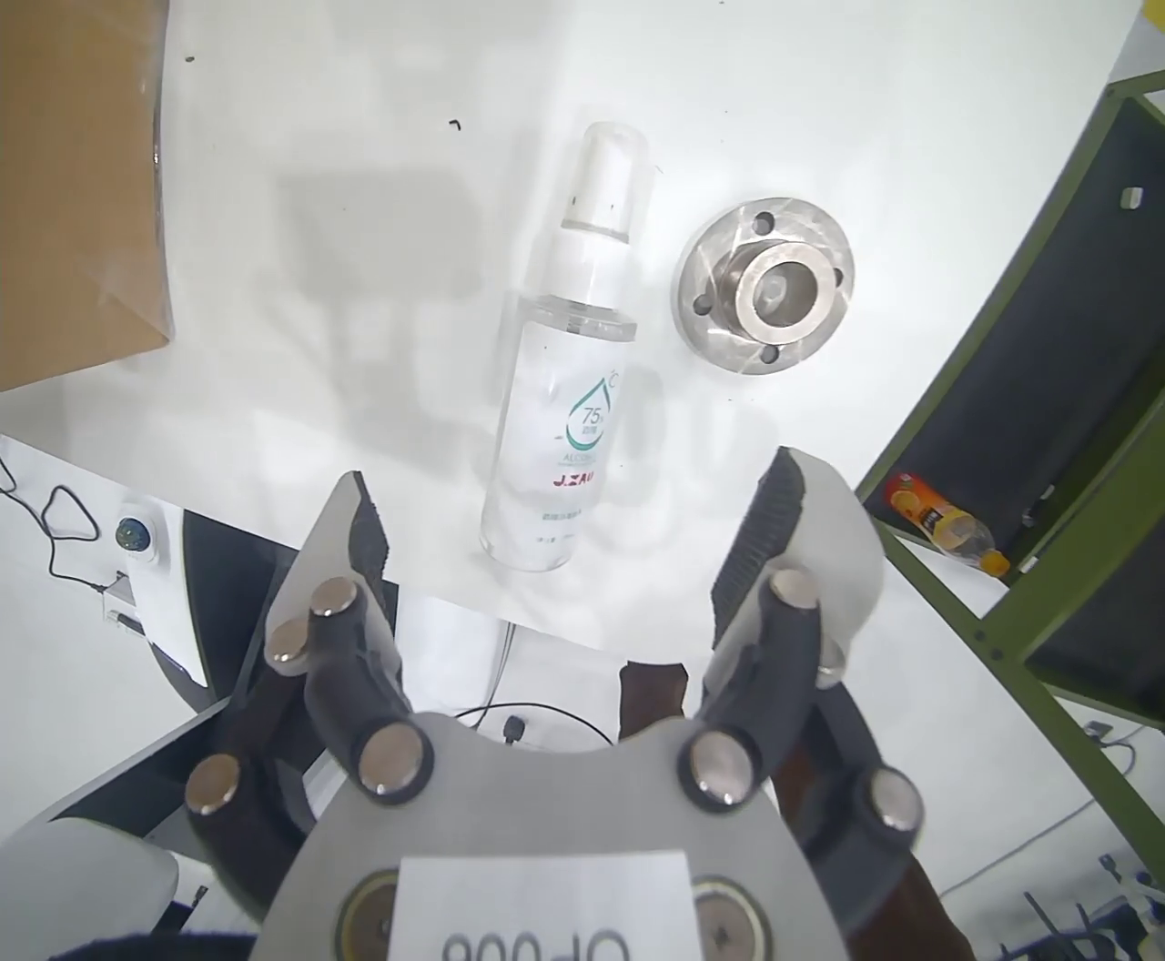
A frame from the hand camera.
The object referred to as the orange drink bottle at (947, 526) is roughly 0.201m long.
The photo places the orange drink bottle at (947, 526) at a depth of 0.598m.
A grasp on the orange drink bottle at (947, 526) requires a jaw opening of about 0.065m.
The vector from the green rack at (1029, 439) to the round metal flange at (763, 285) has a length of 0.846m.
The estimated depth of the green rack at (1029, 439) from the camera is 0.641m.
